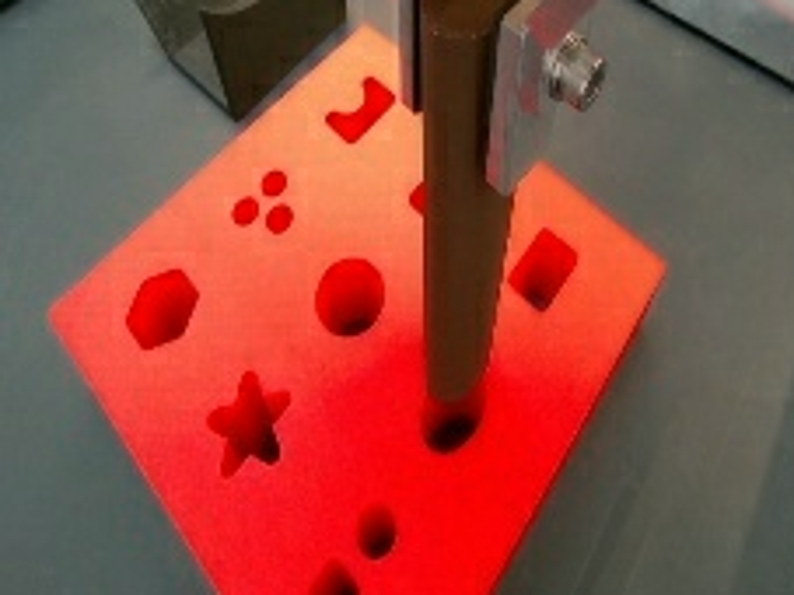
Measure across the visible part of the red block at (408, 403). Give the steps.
Actual size: about 22.5 cm
Endpoints: (199, 173), (524, 531)
Apparent size = sqrt((524 - 199)^2 + (531 - 173)^2) = 484 px
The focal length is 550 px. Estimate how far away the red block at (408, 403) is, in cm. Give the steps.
Distance = focal length * actual size / apparent size = 550 * 22.5 / 484 = 25.6 cm
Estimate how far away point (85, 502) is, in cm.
27.9
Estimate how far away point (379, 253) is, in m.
0.29
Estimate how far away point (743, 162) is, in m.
0.39
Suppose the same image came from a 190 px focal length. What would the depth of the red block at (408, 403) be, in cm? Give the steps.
Distance = focal length * actual size / apparent size = 190 * 22.5 / 484 = 8.8 cm
